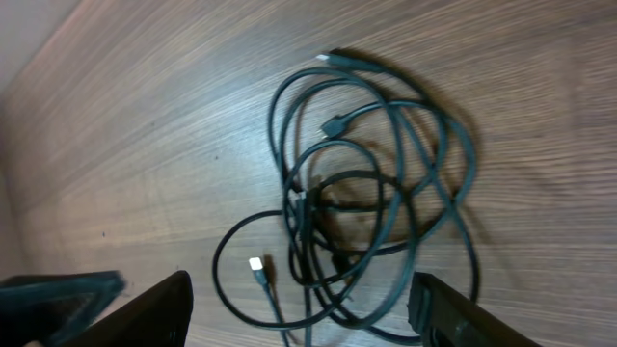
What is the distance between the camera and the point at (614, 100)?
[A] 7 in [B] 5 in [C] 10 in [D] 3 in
A
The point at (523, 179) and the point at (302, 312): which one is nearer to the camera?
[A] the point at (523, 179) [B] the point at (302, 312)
A
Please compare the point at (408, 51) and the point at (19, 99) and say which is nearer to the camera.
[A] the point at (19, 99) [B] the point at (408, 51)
B
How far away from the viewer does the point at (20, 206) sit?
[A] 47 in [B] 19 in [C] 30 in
C
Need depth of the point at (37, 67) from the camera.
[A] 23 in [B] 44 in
A
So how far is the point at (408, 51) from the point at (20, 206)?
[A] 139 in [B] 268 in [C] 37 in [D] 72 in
C
